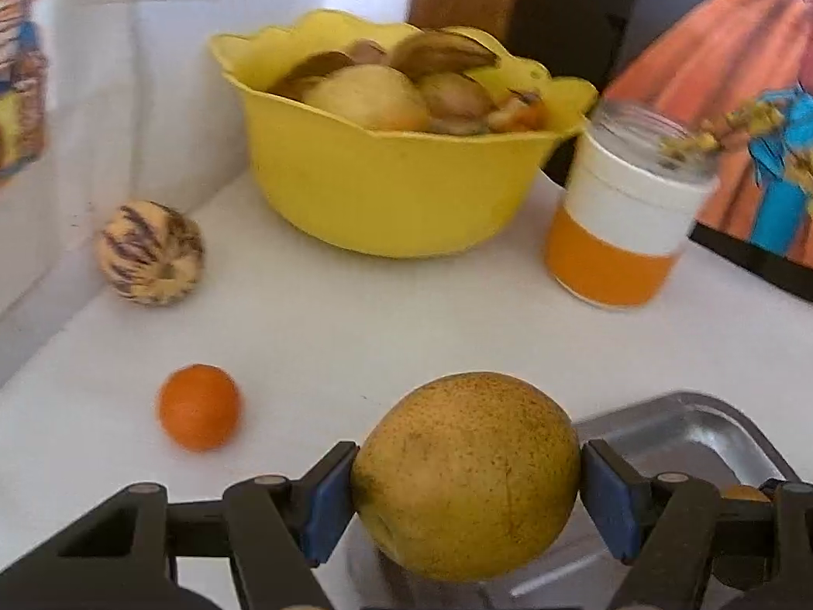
Q: How far apart, point to point, are the small orange fruit at (201,401) and the yellow-green fruit at (467,474)? Tell me briefly.
A: Somewhere around 0.122 m.
Q: Would a ruler show the white-and-orange jar at (631,205) as wider than 0.04 m? Write 1 for yes and 0 for no.
A: 1
Q: How far is the yellow bowl at (381,194) from where the picture was taken? Answer in a sentence.
A: Its depth is about 0.267 m.
Q: What's the distance to the white-and-orange jar at (631,205) from the camera position? Answer in a sentence.
A: That's 0.293 m.
